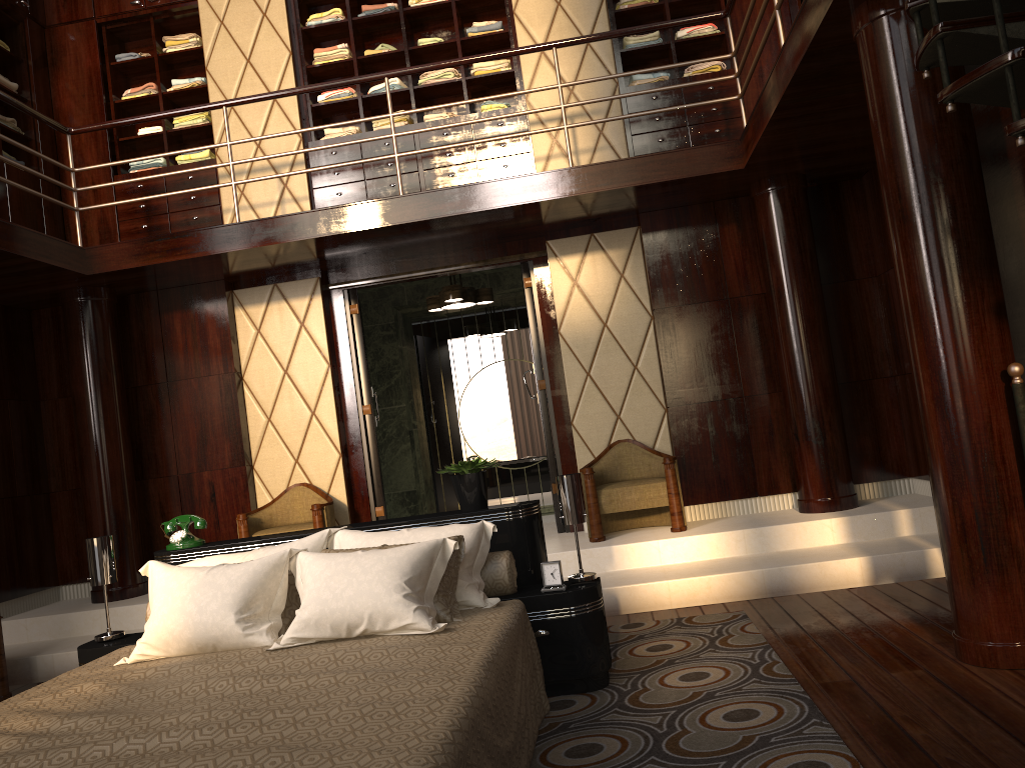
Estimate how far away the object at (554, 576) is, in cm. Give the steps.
Endpoints: (552, 560), (552, 591)
True size ~ 10.8 cm
Size in the image = 591 - 560 = 31 px
Focal length ~ 890 px
Distance from the camera = focal length * true size / size in the image = 890 * 10.8 / 31 = 310.1 cm
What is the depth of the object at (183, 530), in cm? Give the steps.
Endpoints: (160, 526), (206, 526)
True size ~ 18.8 cm
Size in the image = 206 - 160 = 46 px
Distance from the camera = focal length * true size / size in the image = 890 * 18.8 / 46 = 363.7 cm
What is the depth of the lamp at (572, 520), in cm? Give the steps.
Endpoints: (569, 474), (582, 582)
True size ~ 40.1 cm
Size in the image = sqrt((582 - 569)**2 + (582 - 474)**2) = 109 px
Distance from the camera = focal length * true size / size in the image = 890 * 40.1 / 109 = 327.4 cm
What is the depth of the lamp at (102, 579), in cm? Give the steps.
Endpoints: (100, 536), (110, 641)
True size ~ 40.4 cm
Size in the image = sqrt((110 - 100)**2 + (641 - 536)**2) = 105 px
Distance from the camera = focal length * true size / size in the image = 890 * 40.4 / 105 = 342.4 cm
